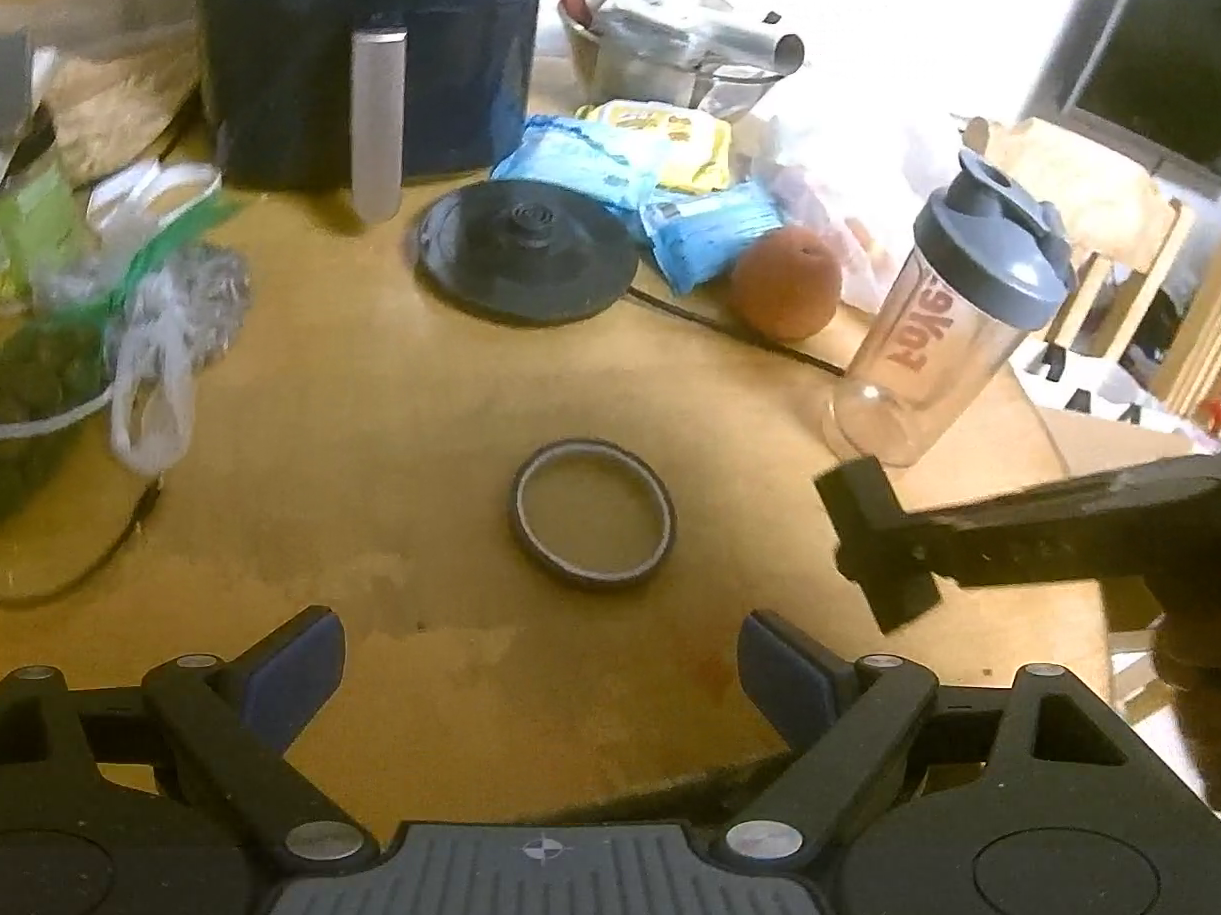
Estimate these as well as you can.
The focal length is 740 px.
The real width of the orange is roughly 7.7 cm.
Measured in 3D, the distance from the orange located at column 784, row 284 to the dark air fryer located at column 379, row 14 is 32.0 cm.
The vector from the wooden table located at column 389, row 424 to the dark tape roll located at column 596, row 514 has a length of 12.5 cm.
Between the dark air fryer and the black block, the one that lies farther from the camera is the dark air fryer.
Measured from the camera, the dark tape roll is 39.5 cm away.
